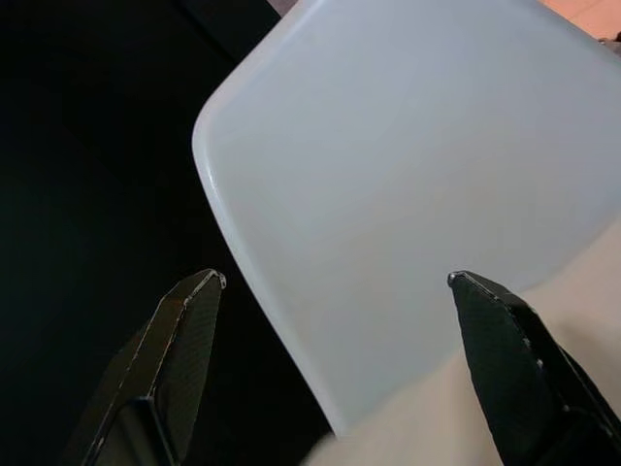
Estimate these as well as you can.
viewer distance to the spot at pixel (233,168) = 349 millimeters.
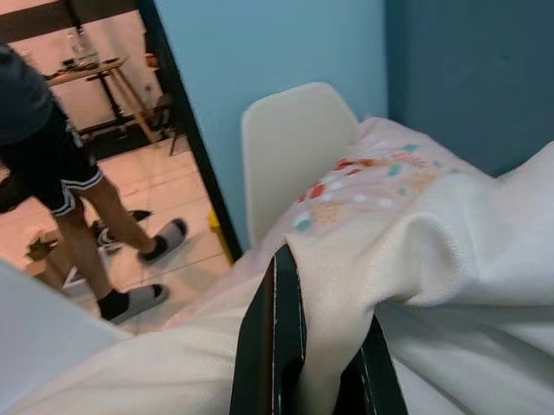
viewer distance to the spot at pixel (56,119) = 1051 millimeters.
